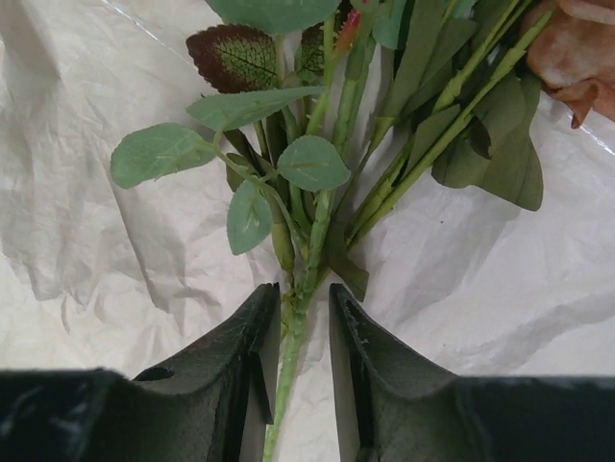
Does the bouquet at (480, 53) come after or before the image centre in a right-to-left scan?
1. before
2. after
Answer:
1.
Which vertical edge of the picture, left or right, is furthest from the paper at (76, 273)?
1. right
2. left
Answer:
1.
